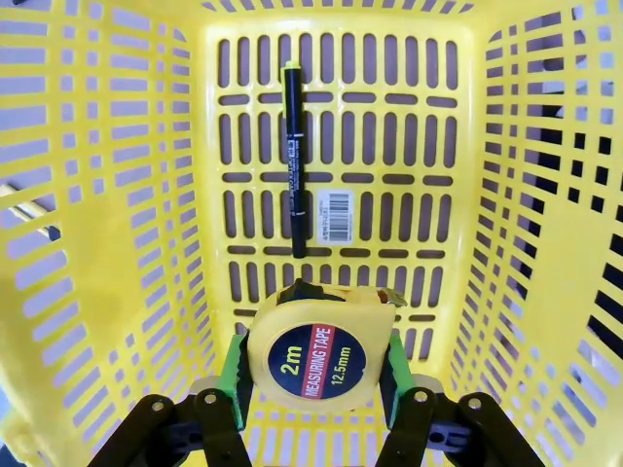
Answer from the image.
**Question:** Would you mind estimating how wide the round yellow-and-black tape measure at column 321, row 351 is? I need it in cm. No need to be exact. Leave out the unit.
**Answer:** 5

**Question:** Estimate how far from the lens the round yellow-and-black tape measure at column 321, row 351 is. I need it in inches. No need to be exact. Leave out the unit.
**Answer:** 5

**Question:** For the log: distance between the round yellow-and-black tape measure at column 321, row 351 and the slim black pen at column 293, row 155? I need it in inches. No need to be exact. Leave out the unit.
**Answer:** 5

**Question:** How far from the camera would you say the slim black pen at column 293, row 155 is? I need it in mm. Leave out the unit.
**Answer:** 218

